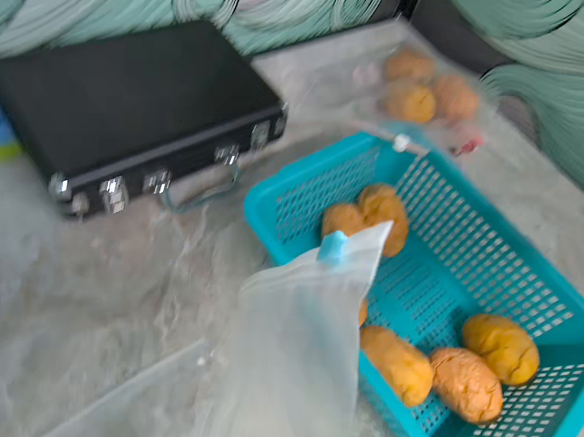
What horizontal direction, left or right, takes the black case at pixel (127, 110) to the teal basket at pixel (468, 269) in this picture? right
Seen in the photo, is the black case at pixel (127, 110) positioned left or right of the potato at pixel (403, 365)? left
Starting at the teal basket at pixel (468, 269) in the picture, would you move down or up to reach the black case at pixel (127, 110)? up
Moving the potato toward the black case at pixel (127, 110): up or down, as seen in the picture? up
